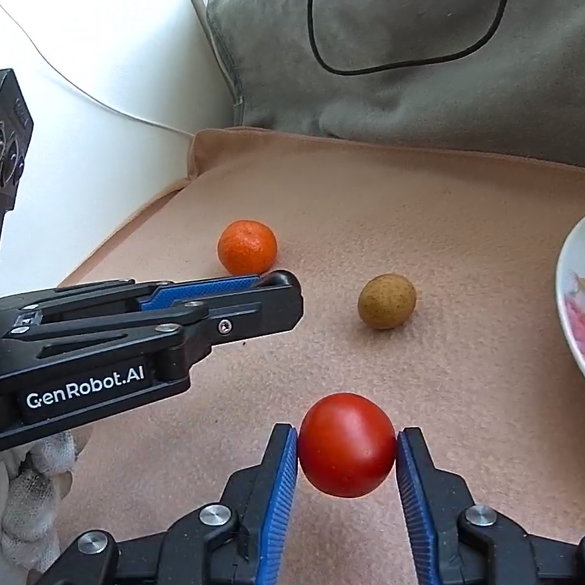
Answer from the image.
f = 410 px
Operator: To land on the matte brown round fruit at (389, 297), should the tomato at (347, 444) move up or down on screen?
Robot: up
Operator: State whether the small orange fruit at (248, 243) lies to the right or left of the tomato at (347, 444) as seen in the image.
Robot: left
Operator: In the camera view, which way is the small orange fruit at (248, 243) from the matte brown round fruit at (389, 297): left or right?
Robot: left
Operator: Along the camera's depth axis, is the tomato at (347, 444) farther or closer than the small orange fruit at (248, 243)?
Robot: closer
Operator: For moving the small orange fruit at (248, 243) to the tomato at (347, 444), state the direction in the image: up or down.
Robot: down
